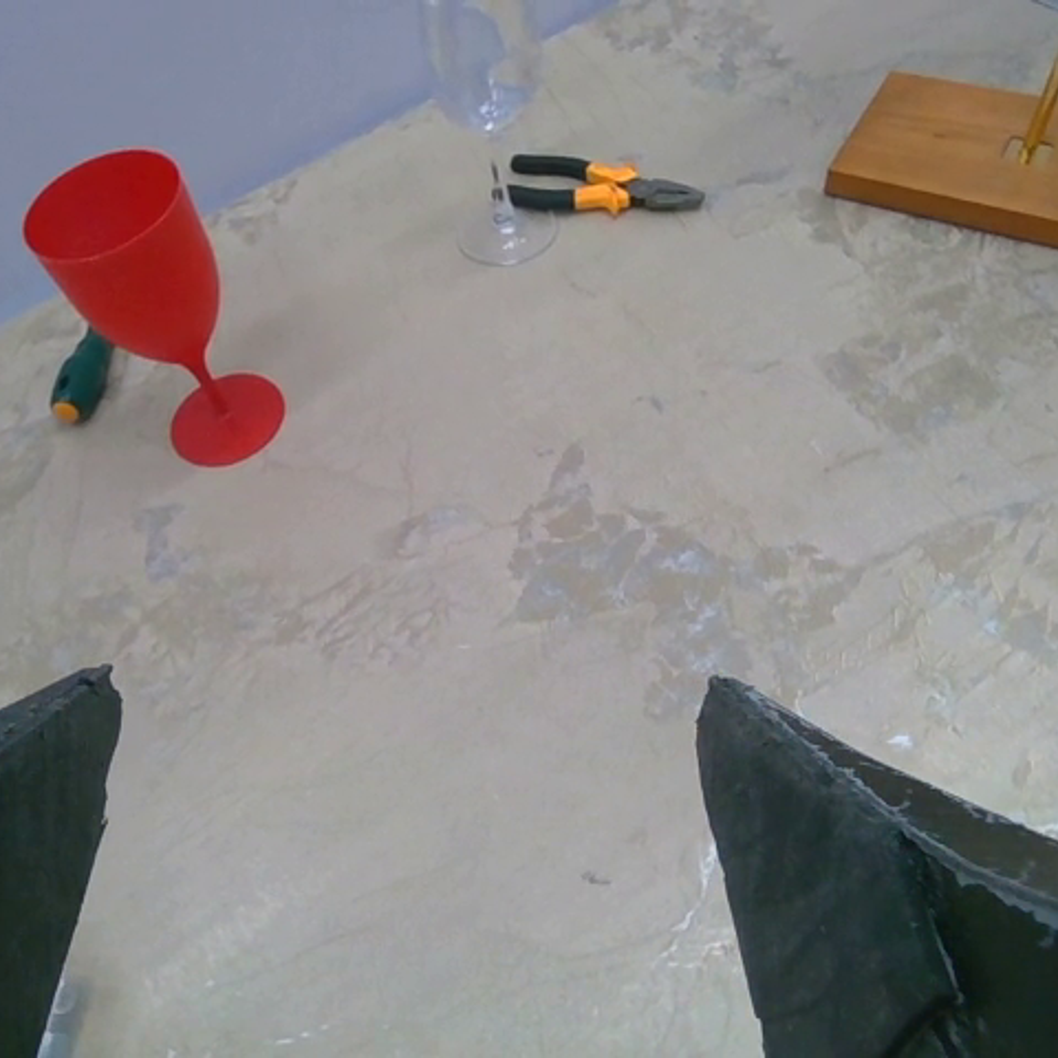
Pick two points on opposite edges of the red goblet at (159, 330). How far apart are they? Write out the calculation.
True size: about 18.1 cm
Edge pixels: (84, 164), (220, 463)
Size in pixels = sqrt((220 - 84)^2 + (463 - 164)^2) = 328 px
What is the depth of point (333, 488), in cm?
55.2
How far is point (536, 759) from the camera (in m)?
0.443
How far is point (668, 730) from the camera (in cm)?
44.0
